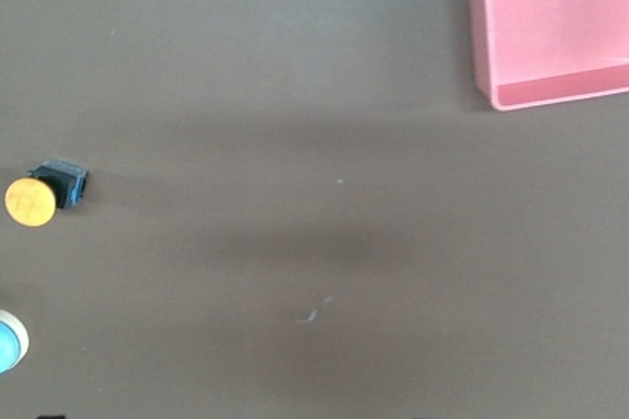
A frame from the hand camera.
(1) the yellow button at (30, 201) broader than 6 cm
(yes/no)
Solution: No.
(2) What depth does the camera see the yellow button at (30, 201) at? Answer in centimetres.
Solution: 45.2 cm.
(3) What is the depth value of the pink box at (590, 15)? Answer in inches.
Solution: 18.2 in.
